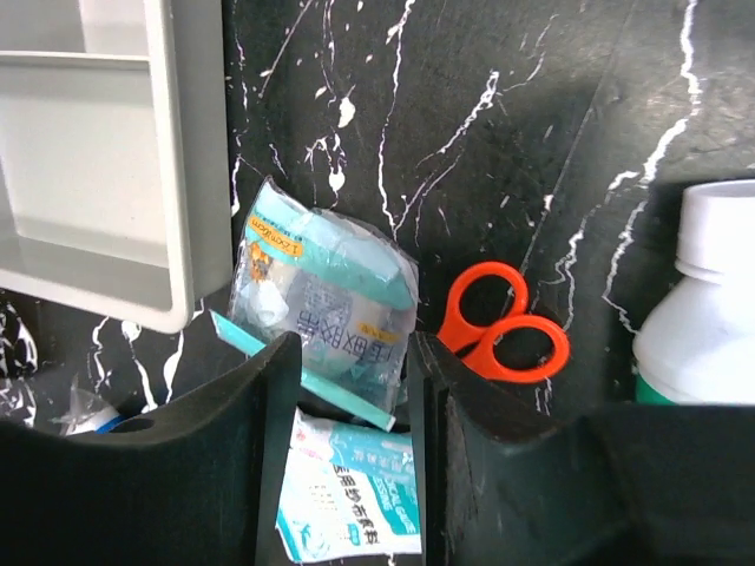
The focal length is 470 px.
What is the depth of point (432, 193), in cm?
14.8
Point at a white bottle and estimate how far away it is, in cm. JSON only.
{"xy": [696, 342], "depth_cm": 10.1}
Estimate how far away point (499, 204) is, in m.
0.14
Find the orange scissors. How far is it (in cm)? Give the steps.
Position in the image: (457, 333)
Edges: (458, 277), (536, 381)
Apparent size = √((536 − 458)² + (381 − 277)²) = 130 px
True size ≈ 4.2 cm
Depth = focal length × true size ÷ apparent size = 470 × 4.2 ÷ 130 = 15.2 cm
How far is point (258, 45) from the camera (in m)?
0.15
